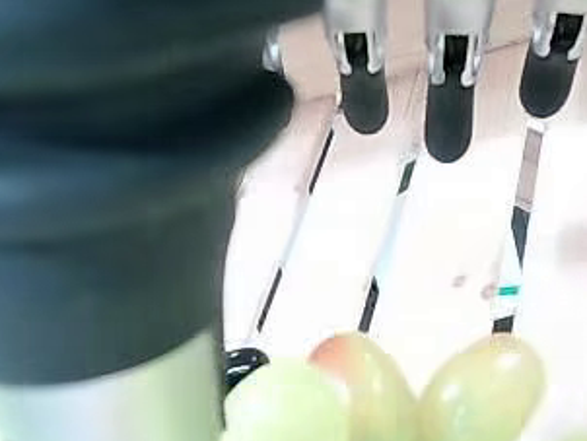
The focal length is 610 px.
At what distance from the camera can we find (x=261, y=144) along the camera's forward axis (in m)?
0.071

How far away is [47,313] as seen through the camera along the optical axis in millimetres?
70

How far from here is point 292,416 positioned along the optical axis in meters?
0.127

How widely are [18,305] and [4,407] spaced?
0.63 inches

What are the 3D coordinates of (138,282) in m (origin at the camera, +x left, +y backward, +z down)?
(0.017, -0.071, 0.007)

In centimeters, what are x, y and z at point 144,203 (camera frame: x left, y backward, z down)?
(1.5, -6.6, -0.2)

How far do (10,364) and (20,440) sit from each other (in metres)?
0.012

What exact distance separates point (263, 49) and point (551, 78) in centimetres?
11.9

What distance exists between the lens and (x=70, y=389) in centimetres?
7.4

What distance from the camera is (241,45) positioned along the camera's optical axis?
0.211 ft

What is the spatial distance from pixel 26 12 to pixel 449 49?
0.128 metres

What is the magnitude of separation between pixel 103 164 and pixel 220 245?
19 millimetres

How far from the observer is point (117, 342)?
0.073 m

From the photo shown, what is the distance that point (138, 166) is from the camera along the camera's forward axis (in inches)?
2.53

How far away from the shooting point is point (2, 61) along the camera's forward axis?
55mm

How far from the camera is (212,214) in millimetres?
72

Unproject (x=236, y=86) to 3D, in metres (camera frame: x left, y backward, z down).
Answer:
(0.006, -0.068, -0.014)
